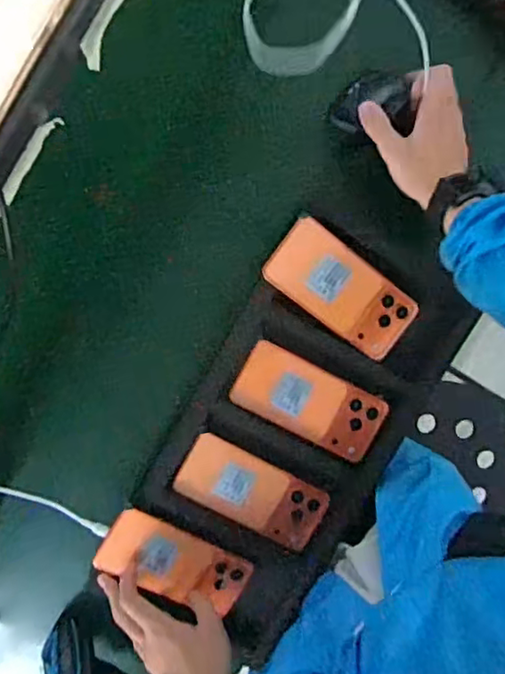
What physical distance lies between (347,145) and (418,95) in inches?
3.34

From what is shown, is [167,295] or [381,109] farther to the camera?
[167,295]

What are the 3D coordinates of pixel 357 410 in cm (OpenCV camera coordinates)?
(11.3, 7.9, 65.6)

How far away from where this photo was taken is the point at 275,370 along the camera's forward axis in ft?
2.161

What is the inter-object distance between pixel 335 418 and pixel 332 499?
91mm

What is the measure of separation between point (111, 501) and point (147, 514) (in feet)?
0.134

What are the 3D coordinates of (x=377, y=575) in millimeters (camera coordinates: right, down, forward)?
(122, 233, 592)

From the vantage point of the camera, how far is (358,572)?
610mm

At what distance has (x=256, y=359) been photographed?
2.158 feet

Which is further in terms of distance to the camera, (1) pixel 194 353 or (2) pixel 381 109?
(1) pixel 194 353

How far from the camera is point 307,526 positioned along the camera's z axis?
26.41 inches

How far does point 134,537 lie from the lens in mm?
650

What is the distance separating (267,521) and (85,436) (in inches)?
8.61

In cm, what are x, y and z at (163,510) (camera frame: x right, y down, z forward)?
(-9.7, 18.9, 66.1)

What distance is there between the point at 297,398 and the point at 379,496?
13.6 cm

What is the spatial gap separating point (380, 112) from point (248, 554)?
48.3 cm

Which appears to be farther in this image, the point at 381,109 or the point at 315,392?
the point at 315,392

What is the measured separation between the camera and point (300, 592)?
66.6cm

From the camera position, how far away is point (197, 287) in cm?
66.3

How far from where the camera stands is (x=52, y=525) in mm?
793

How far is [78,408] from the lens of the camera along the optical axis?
63.9 cm
